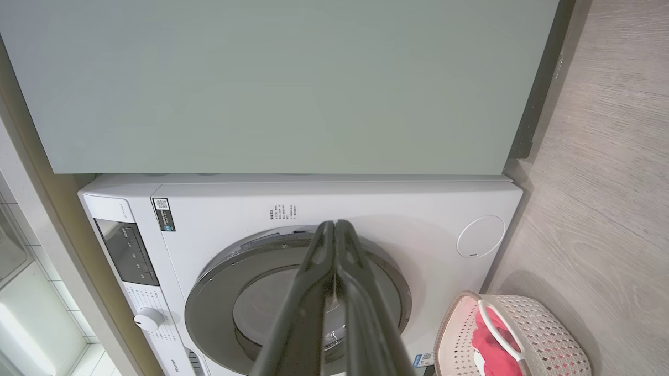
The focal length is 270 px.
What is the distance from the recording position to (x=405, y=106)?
1.538 feet

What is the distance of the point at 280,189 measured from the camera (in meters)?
0.50

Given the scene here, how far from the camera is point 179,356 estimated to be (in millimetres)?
672

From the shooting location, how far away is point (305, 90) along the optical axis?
0.44 metres

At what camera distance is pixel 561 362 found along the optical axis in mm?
408

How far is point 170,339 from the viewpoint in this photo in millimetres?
638

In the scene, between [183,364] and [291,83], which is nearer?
[291,83]

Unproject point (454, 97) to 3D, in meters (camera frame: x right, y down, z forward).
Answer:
(0.207, -0.155, 0.473)

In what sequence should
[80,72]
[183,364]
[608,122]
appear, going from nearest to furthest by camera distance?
[80,72] → [608,122] → [183,364]

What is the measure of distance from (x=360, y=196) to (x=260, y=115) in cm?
22.6

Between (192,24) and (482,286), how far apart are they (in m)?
0.82

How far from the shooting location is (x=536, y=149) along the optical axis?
57.5 cm

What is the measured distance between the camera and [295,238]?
0.50m

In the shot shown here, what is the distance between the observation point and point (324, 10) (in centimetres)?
39.9

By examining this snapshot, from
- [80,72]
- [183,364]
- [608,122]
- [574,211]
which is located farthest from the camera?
[183,364]

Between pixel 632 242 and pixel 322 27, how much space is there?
1.864 ft

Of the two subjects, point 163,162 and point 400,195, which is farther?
point 400,195

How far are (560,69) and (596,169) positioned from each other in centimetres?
21.0

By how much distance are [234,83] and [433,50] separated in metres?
0.31

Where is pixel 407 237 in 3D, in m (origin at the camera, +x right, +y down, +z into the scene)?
(0.156, 0.107, 0.570)

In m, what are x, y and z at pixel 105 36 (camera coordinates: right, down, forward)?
(-0.315, -0.210, 0.372)

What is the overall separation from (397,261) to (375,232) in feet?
0.34

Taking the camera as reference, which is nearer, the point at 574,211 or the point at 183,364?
the point at 574,211
